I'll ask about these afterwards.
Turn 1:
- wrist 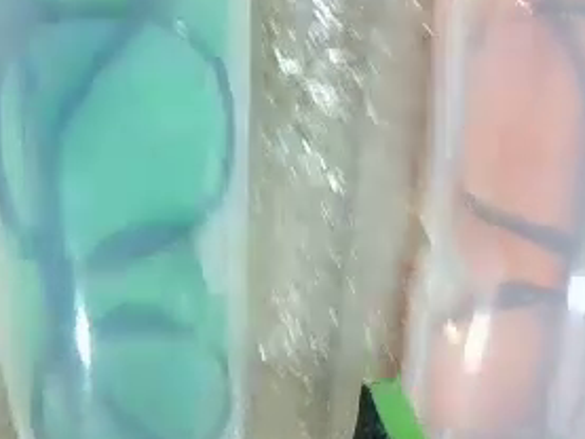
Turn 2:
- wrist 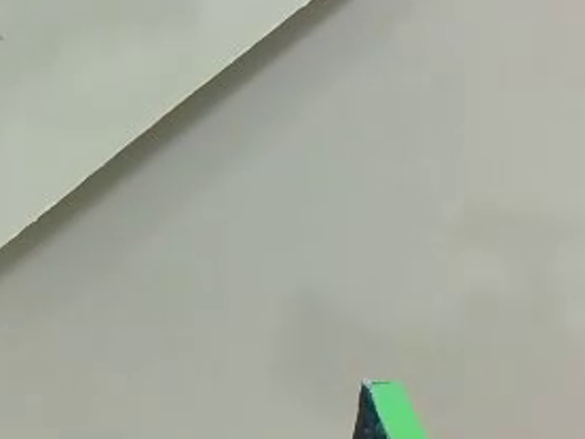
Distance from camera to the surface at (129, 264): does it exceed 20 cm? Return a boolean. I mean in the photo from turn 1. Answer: False
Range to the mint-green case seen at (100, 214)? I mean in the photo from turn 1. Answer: I'd estimate 16 cm.
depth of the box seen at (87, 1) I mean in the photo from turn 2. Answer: It's roughly 35 cm from the lens.
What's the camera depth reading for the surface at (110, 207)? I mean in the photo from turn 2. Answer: I'd say 41 cm.
